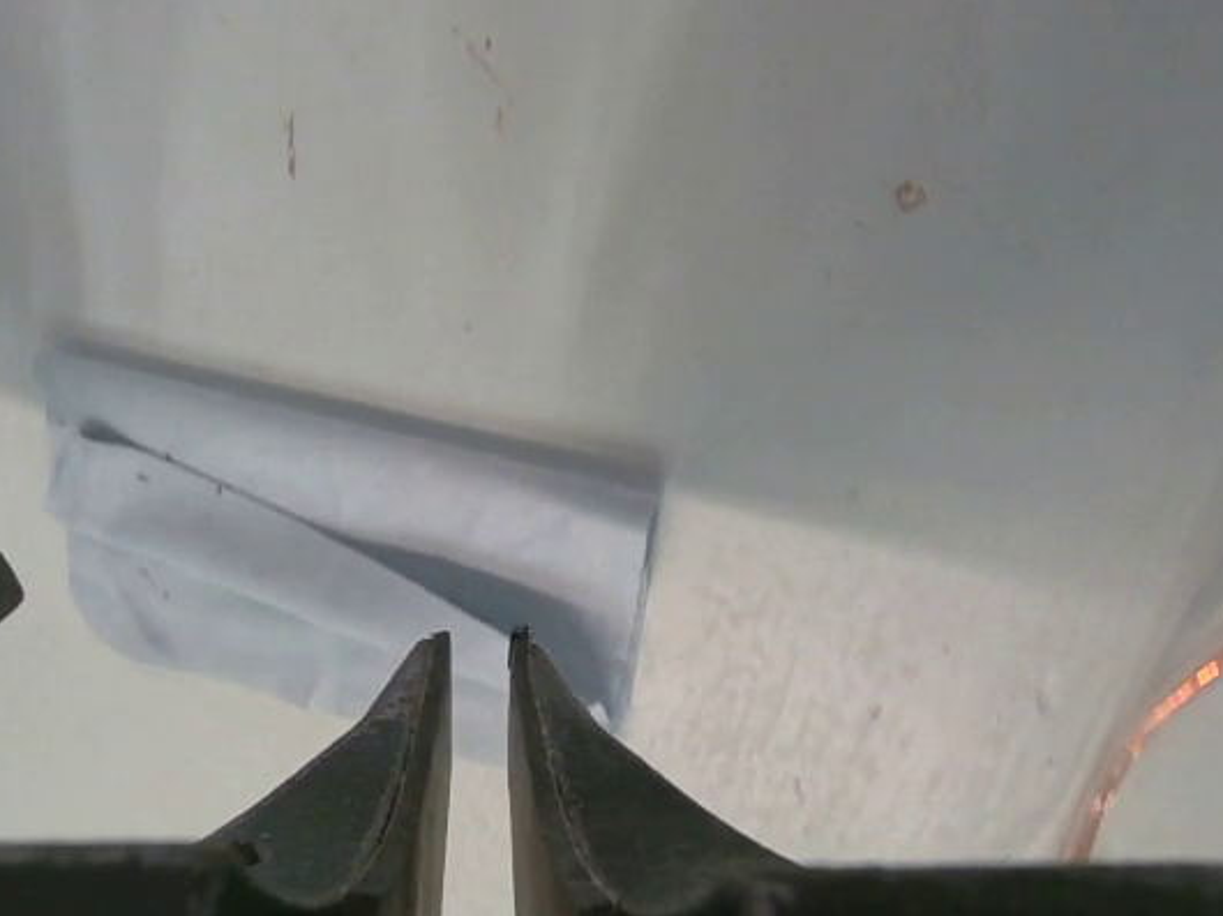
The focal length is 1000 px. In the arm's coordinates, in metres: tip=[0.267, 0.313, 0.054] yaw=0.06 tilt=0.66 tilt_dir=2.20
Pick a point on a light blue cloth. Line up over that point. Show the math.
Light blue cloth: at (298, 527)
Where the gripper would land: (569, 563)
Gap right in the image ≈ -0.059 m
Gap up in the image ≈ 0.001 m
Image right, in the arm's axes = (cos(yaw), sin(yaw)) = (cos(0.06), sin(0.06)) = (0.998, 0.060)
Image up, in the arm's axes = (-sin(yaw), cos(yaw)) = (-0.060, 0.998)
Move = gap right × image right + gap up × image up = -0.059 × (0.998, 0.060) + 0.001 × (-0.060, 0.998) = (-0.059, -0.003) m
New position = tip + move = (0.267, 0.313) + (-0.059, -0.003) = (0.208, 0.310) m
Length of the move = √((-0.059)² + (-0.003)²) = 0.059 m
Lined up before the move (within 0.02 m)? 0.059 ≥ 0.02, so no
